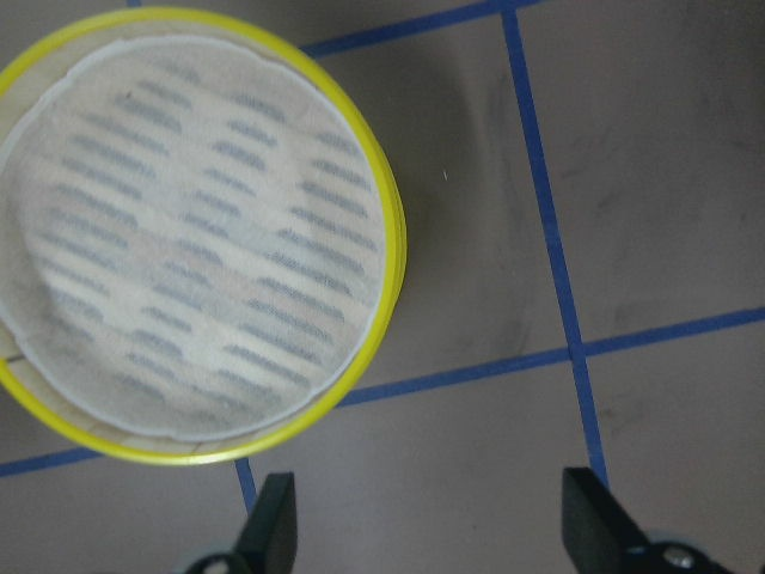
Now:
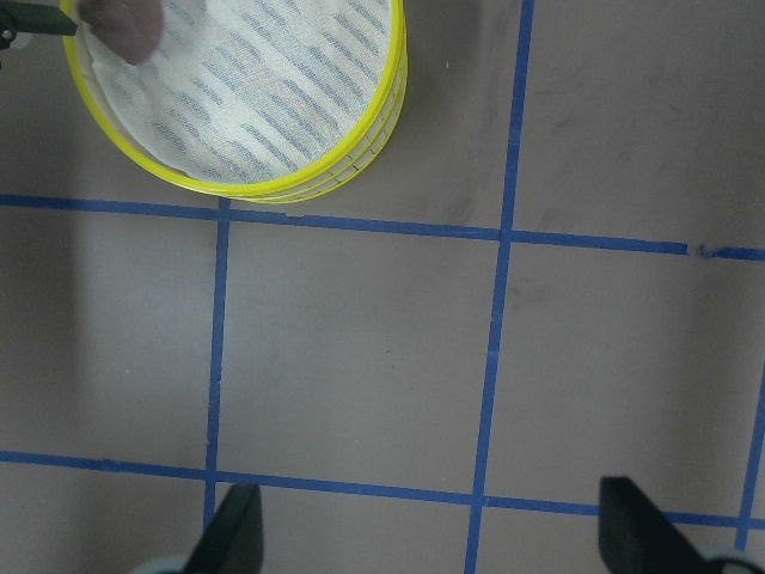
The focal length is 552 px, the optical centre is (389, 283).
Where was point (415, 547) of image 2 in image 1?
out of view
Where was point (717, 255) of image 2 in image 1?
out of view
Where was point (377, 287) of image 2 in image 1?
[439, 457]
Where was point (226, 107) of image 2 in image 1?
[198, 331]
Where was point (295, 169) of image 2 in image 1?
[307, 383]
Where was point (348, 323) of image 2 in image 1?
[417, 508]
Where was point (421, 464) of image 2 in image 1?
out of view
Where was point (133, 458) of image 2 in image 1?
out of view
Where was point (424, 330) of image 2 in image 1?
[512, 491]
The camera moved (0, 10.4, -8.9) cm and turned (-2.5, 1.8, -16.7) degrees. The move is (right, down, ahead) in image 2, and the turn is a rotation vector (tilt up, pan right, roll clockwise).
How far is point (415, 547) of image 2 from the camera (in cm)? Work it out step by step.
Match in image 1: out of view, so can't triangulate
Estimated depth: about 50.7 cm
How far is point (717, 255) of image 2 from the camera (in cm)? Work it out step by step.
Match in image 1: out of view, so can't triangulate
Estimated depth: about 46.6 cm
